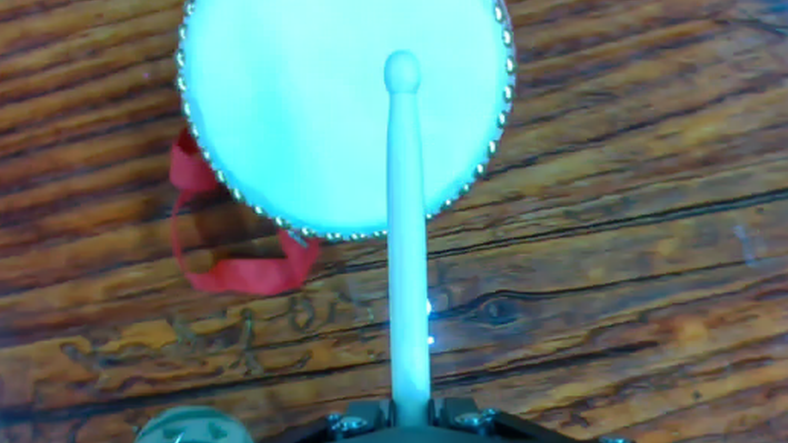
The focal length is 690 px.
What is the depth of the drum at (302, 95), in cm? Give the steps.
Actual size ≈ 16.5 cm
Edge pixels: (182, 95), (512, 95)
Size in the image = 512 - 182 = 330 px
Distance from the camera = focal length × actual size / size in the image = 690 × 16.5 / 330 = 34.5 cm
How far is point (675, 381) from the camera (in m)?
0.51
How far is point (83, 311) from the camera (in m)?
0.48
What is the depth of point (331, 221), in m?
0.36
